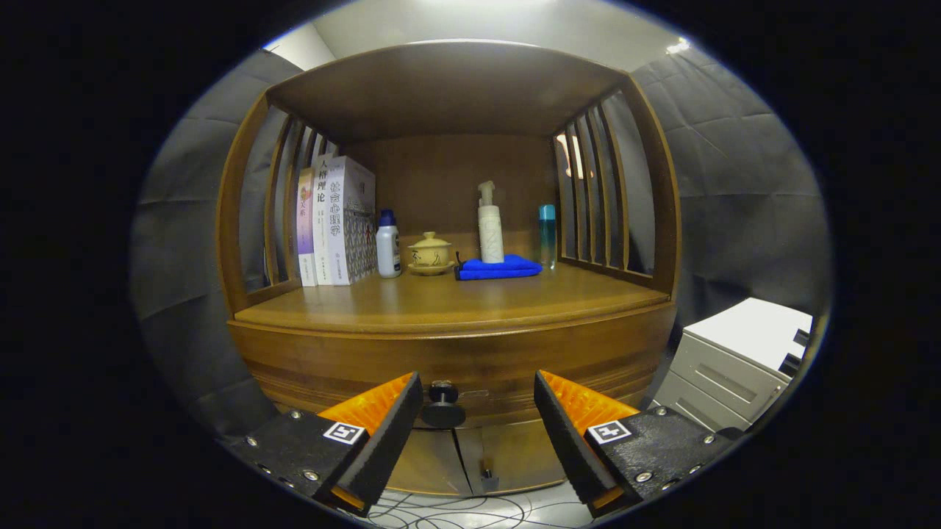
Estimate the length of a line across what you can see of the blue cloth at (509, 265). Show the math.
Real size ~ 13.4 cm
Opposite edges: (456, 269), (539, 264)
Apparent size = sqrt((539 - 456)**2 + (269 - 264)**2) = 83 px
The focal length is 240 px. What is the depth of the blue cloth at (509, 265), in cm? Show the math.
Depth = focal length * real size / apparent size = 240 * 13.4 / 83 = 38.7 cm
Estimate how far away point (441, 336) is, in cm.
19.1
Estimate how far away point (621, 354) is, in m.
0.21
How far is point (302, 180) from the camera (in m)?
0.30
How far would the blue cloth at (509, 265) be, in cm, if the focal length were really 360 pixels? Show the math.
Depth = focal length * real size / apparent size = 360 * 13.4 / 83 = 58.1 cm
